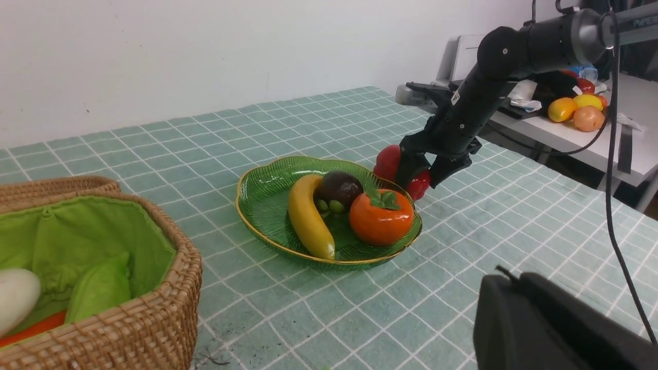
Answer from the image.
Give me the signed offset of the persimmon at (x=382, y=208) from the camera along each of the axes x right, y down, z forward, in centimeters. [6.2, 2.3, 57.4]
What is the camera-relative position of the banana, in centimeters, with the axes x right, y down, z forward? [-2.8, 4.4, 56.4]
